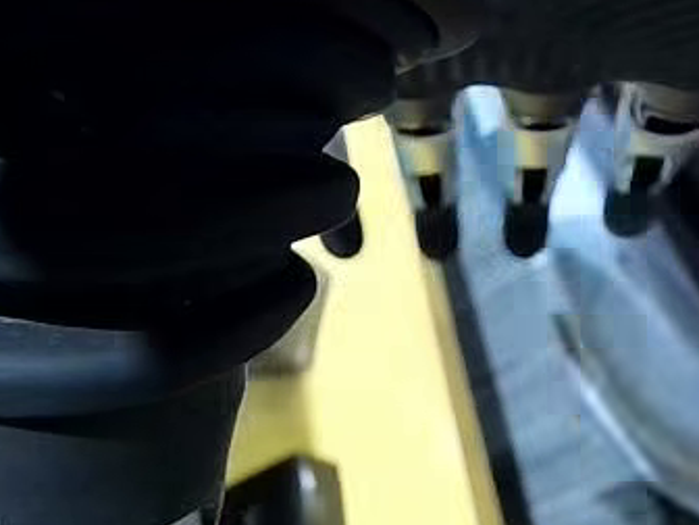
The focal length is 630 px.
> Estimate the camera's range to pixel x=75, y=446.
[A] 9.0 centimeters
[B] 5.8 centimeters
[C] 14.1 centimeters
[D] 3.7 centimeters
B
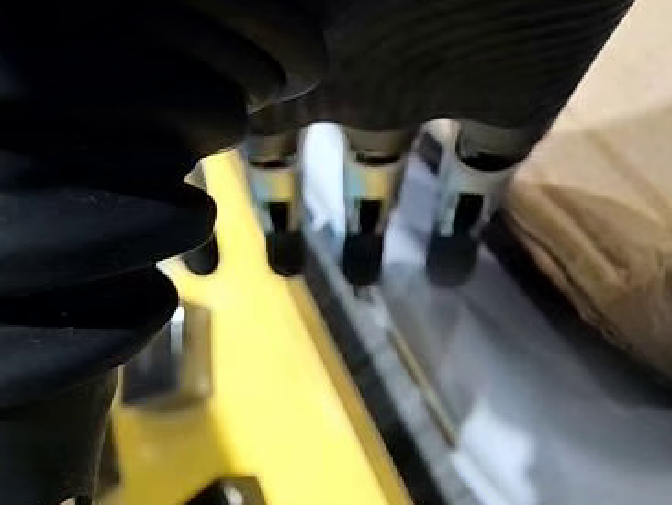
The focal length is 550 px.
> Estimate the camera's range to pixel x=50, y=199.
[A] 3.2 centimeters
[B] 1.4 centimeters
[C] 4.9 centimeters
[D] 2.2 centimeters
C
